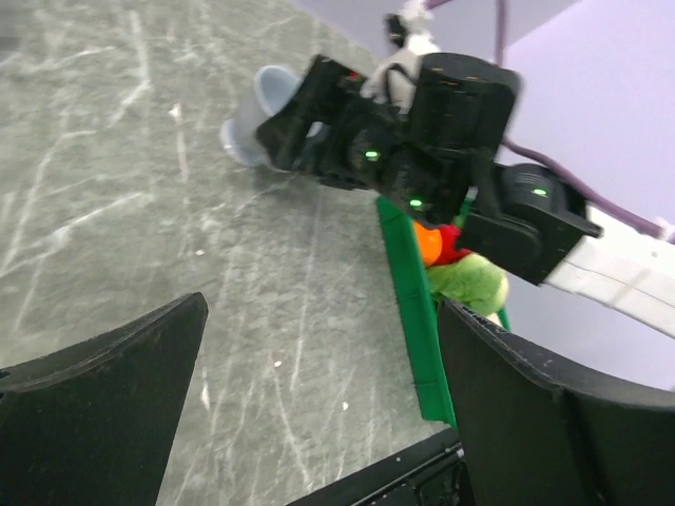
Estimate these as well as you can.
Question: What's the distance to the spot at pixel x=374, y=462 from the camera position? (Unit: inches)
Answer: 19.4 in

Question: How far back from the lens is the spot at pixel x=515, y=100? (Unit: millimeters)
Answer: 256 mm

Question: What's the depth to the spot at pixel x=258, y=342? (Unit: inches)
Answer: 17.1 in

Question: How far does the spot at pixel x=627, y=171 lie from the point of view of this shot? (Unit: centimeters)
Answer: 70.0 cm

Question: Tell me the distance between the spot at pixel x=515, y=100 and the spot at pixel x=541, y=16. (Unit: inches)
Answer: 27.8 in

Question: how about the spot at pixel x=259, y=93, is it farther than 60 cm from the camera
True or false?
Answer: false

